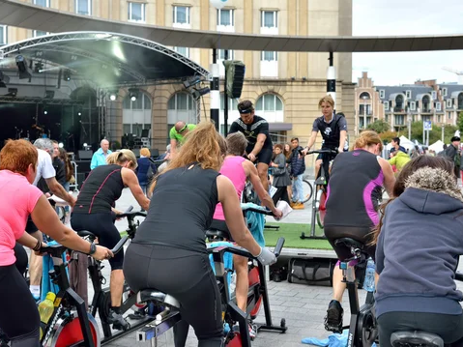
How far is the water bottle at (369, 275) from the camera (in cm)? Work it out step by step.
Opposite edges: (369, 257), (368, 292)
Actual size ≈ 28.3 cm
Apparent size = √((369 - 368)² + (292 - 257)²) = 35 px
Focal length ≈ 670 px
Distance = focal length · actual size / apparent size = 670 · 28.3 / 35 = 541.7 cm
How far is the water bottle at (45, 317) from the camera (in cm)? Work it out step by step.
Opposite edges: (47, 293), (41, 337)
Actual size ≈ 33.1 cm
Apparent size = √((47 - 41)² + (337 - 293)²) = 44 px
Distance = focal length · actual size / apparent size = 670 · 33.1 / 44 = 504.0 cm
